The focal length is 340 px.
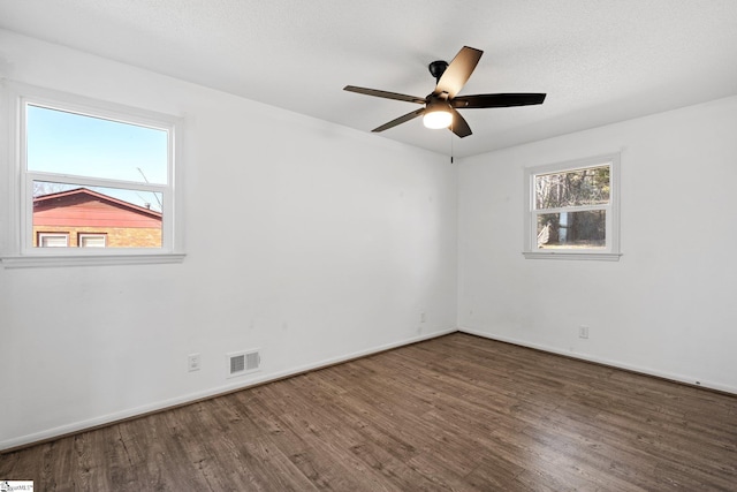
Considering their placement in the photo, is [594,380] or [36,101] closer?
[36,101]

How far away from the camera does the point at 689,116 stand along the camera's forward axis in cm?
317

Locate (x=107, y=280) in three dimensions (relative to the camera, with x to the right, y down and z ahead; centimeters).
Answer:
(-187, 25, 244)

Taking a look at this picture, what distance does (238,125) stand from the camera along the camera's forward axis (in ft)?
9.91

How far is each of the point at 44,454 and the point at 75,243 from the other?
4.34ft

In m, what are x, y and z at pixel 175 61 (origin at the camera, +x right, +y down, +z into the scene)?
(-1.40, -1.33, 2.47)

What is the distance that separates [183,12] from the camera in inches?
76.4

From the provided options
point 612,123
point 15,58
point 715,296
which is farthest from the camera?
point 612,123

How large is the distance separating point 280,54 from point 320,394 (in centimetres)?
268

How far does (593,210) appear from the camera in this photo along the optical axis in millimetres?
3805

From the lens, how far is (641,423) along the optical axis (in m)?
2.47

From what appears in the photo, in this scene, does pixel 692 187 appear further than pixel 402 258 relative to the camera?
No

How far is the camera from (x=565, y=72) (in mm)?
2539

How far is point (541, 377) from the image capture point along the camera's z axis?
3340 mm

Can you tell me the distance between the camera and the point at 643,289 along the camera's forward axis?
11.3 feet

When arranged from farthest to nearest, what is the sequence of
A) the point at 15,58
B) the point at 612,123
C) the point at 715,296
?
the point at 612,123 > the point at 715,296 > the point at 15,58

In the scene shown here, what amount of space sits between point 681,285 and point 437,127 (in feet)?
9.30

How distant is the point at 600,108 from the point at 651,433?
8.97ft

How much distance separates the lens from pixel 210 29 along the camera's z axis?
209 centimetres

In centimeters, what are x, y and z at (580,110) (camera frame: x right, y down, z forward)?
(202, -129, 324)

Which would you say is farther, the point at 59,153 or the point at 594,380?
the point at 594,380

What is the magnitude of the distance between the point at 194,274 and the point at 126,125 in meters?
1.23

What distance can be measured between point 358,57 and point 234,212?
1.64 m
